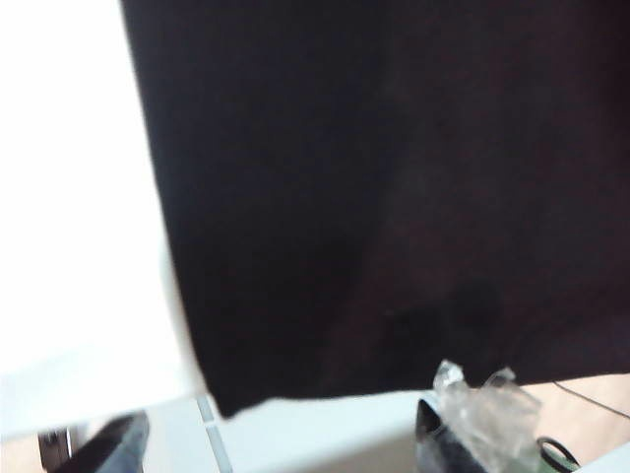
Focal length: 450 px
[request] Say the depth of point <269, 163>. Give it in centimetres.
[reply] 8 cm.
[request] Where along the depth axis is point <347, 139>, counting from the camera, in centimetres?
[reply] 8 cm.
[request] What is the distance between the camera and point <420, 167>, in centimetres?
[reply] 9 cm.
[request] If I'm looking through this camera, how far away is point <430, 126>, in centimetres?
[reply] 9 cm.
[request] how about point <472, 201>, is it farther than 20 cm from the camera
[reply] No.
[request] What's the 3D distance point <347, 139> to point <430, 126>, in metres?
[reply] 0.02 m.
